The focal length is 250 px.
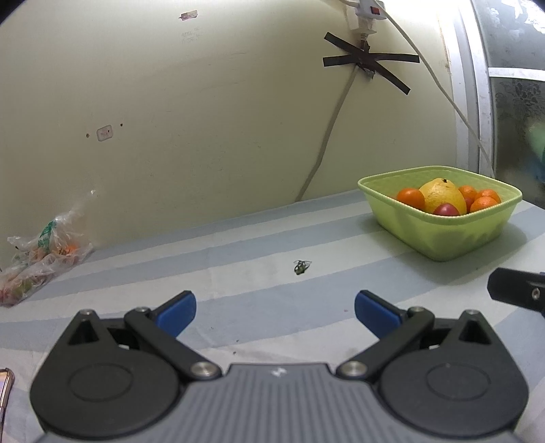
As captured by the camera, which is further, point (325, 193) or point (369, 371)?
point (325, 193)

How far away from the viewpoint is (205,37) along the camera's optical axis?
1.073ft

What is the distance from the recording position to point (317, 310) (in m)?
0.194

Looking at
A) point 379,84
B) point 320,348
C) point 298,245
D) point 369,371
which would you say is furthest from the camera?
point 379,84

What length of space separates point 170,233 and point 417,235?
0.400 m

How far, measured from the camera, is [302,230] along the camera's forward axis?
34.1 cm

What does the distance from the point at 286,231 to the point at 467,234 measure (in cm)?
23.0

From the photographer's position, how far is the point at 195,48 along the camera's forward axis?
333 mm

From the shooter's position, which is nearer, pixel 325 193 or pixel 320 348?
pixel 320 348

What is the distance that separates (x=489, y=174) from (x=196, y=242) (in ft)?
2.179

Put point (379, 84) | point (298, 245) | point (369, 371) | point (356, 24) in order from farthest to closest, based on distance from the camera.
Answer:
point (379, 84)
point (356, 24)
point (298, 245)
point (369, 371)

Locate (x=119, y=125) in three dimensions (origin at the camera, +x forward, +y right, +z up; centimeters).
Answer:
(35.9, -28.9, 19.7)

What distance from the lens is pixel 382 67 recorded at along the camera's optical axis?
0.393 meters

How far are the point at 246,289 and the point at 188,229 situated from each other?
250 millimetres

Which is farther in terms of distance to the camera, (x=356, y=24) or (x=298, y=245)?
(x=356, y=24)

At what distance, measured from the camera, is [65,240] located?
374 mm

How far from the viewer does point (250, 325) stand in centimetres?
19.3

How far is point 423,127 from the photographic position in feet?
1.519

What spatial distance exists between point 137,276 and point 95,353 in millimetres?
282

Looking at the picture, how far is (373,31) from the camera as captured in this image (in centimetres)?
33.5

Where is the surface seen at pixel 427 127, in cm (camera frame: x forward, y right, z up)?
(46.4, 33.4, 24.1)

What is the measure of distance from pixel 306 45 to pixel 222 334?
465 mm

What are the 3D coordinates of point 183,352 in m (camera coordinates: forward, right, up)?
(0.066, -0.029, -0.035)
